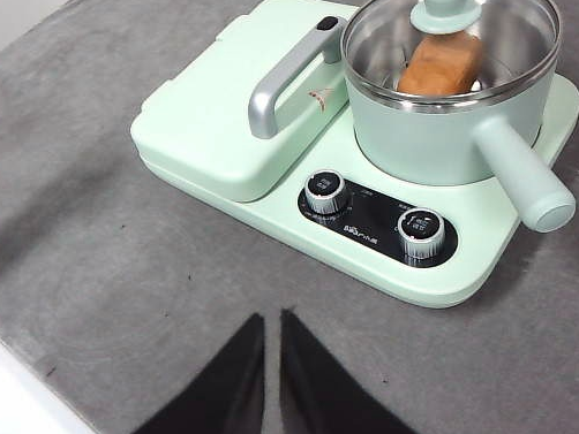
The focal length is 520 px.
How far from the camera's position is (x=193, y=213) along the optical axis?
1.744 ft

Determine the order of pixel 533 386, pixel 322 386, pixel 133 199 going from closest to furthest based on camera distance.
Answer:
pixel 322 386 → pixel 533 386 → pixel 133 199

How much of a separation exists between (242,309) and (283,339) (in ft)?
1.135

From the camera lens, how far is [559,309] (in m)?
0.400

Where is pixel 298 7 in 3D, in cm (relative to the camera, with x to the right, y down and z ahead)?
(0.9, -22.8, 56.0)

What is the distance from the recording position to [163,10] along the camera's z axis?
2.622ft

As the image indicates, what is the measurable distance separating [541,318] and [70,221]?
46.1 centimetres

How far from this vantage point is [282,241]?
0.451 m

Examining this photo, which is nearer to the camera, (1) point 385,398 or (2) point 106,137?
(1) point 385,398

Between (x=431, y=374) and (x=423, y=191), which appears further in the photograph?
(x=423, y=191)

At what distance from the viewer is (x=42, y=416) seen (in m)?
0.429

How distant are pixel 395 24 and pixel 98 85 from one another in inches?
17.75

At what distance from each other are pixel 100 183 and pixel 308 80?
0.276m

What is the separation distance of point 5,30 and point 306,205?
137.6 centimetres

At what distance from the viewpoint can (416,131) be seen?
380 mm

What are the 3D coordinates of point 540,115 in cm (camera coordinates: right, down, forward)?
(19.0, -7.7, 40.2)

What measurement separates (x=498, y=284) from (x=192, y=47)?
0.515 m

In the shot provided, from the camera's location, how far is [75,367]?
0.450 m

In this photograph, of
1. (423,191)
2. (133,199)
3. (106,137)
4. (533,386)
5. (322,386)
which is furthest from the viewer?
(106,137)

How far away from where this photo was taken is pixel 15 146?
66.4 cm

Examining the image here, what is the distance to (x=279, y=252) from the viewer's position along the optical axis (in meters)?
0.480

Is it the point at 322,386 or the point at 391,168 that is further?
the point at 391,168

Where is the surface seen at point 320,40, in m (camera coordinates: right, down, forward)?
(0.027, -0.155, 0.454)
